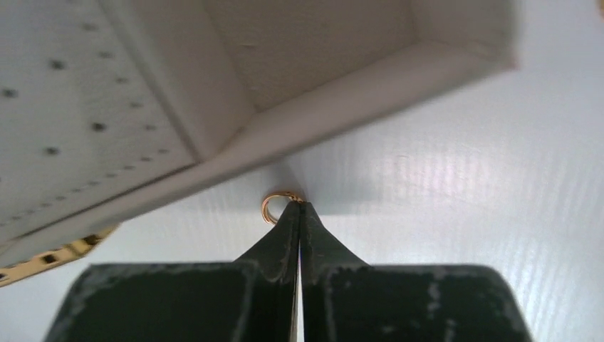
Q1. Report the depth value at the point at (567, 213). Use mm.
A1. 143

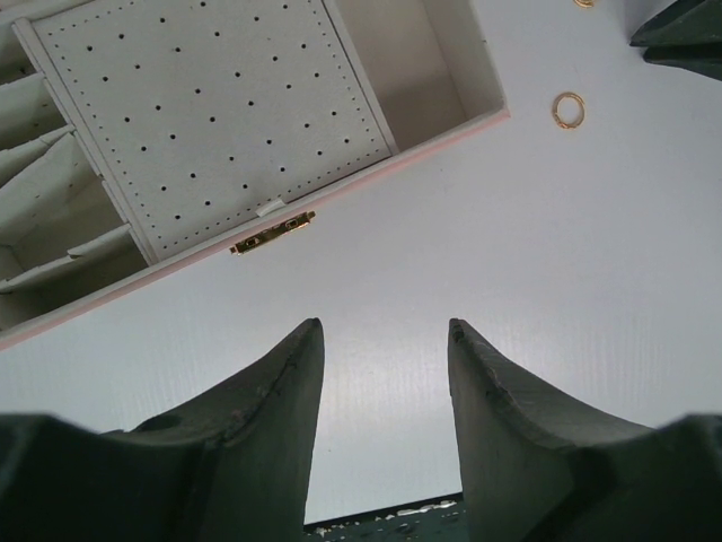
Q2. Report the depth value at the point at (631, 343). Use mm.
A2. 320

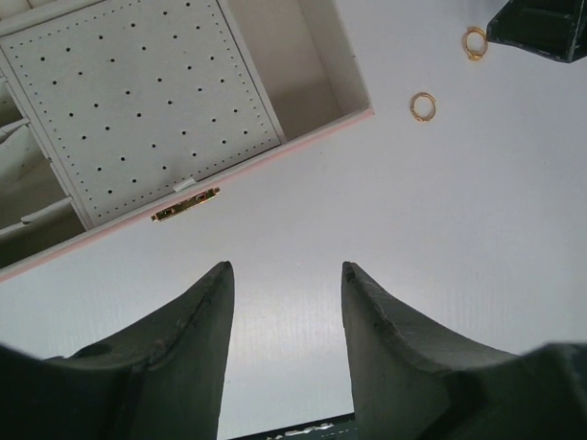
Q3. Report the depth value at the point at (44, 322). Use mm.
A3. 273

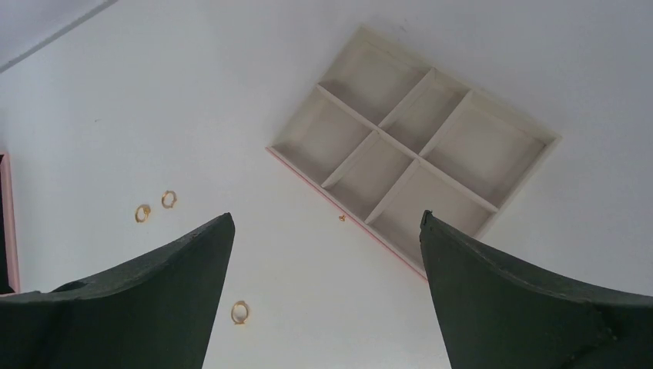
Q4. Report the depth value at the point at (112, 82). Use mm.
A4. 480

